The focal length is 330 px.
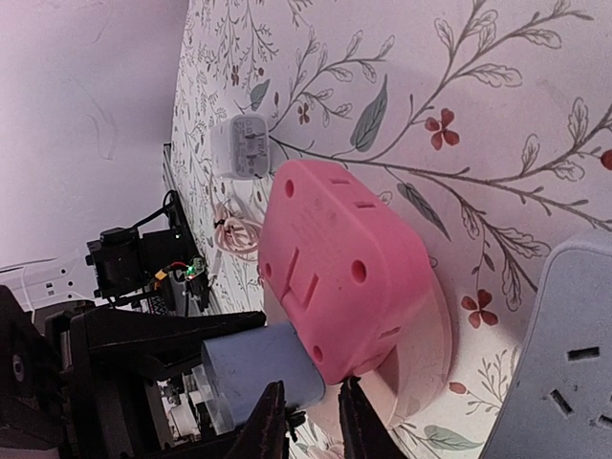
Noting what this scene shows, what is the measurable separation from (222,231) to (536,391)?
0.731ft

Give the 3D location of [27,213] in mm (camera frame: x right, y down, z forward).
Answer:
(-544, -27, 472)

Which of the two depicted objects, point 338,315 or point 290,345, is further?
point 290,345

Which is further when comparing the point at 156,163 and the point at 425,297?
the point at 156,163

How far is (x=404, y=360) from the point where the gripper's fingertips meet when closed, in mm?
33

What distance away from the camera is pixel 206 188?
34.8 cm

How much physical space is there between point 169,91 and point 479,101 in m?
0.54

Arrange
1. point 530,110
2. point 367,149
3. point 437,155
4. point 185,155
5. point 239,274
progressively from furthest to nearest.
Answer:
point 185,155 > point 239,274 > point 367,149 > point 437,155 > point 530,110

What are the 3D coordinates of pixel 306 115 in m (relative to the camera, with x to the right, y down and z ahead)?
(-0.001, -0.060, 0.166)

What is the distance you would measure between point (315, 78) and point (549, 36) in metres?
0.12

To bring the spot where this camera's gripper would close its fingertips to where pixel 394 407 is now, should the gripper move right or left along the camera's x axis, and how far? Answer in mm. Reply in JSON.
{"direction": "right", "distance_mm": 31}

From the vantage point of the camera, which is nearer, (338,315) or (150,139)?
(338,315)

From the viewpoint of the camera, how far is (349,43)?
12.9cm

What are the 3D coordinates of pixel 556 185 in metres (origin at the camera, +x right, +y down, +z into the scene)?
(0.068, -0.012, 0.071)

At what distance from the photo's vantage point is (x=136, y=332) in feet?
0.39

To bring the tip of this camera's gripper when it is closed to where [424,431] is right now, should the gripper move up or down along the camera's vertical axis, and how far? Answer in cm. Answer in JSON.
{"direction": "down", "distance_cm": 4.2}

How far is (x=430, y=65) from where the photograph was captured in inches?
3.89

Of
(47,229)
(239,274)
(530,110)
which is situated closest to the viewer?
(530,110)

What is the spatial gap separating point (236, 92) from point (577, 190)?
23.7 cm

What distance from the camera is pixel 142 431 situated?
12.4cm

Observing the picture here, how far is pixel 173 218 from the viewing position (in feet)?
1.60

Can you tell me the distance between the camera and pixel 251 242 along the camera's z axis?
0.24 metres

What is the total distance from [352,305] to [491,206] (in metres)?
0.05

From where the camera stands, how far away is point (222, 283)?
0.35 metres

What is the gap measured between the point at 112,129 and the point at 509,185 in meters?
0.59

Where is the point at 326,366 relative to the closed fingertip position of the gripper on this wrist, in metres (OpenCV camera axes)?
(0.005, -0.009, 0.002)

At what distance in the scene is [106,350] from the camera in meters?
0.11
